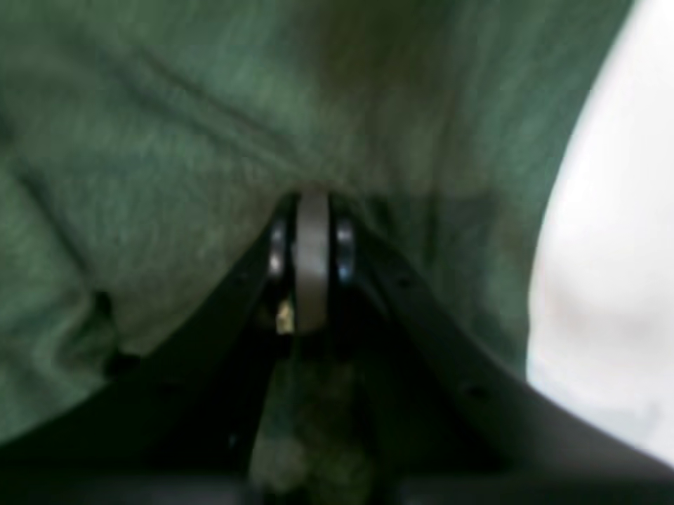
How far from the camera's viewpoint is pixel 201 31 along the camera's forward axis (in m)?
0.11

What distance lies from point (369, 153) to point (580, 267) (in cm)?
6.6

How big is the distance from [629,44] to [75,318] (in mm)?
173

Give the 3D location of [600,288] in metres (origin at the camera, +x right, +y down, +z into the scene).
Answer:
(0.073, 0.010, 0.109)

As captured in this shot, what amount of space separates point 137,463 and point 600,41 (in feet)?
0.40

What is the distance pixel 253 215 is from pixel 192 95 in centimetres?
3.9

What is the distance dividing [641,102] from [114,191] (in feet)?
0.47

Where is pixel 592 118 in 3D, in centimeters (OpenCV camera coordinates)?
(6.3, -3.3, 9.7)

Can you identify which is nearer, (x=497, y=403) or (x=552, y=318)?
(x=497, y=403)

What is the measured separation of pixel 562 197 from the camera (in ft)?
0.34

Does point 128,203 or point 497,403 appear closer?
point 497,403

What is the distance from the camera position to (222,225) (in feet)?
0.39

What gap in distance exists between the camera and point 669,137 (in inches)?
3.76

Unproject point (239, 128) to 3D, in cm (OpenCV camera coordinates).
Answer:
(-2.8, -3.6, 11.0)

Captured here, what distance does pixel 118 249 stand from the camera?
0.12 metres

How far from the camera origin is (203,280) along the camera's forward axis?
121 millimetres

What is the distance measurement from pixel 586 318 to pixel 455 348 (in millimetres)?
69

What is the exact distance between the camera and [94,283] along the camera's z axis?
12.3 centimetres

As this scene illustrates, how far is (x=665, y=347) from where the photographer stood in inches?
4.48

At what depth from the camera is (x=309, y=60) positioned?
0.10 meters
